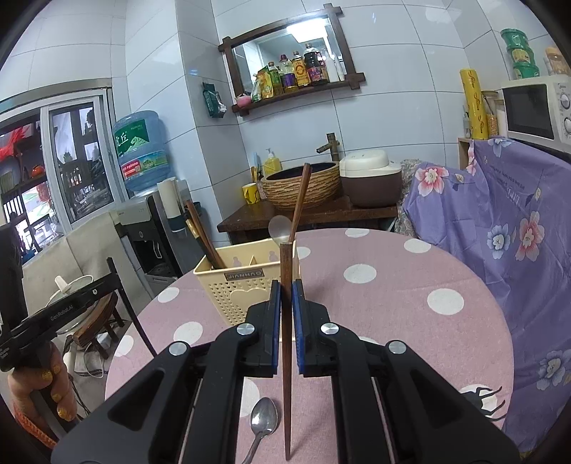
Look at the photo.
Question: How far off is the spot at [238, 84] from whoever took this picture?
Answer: I'd say 42.9 inches.

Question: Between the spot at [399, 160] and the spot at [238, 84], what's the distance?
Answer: The distance is about 40.8 inches.

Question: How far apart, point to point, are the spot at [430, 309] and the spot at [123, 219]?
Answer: Best guess: 48.7 inches.

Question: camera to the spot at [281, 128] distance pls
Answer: I'd say 45.9 inches.

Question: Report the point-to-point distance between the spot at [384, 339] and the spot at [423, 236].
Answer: I get 20.3 inches.

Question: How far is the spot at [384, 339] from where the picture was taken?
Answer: Its depth is about 10.7 inches.

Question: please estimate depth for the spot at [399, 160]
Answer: Roughly 41.1 inches from the viewpoint.

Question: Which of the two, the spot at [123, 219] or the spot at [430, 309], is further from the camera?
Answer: The spot at [123, 219] is further.

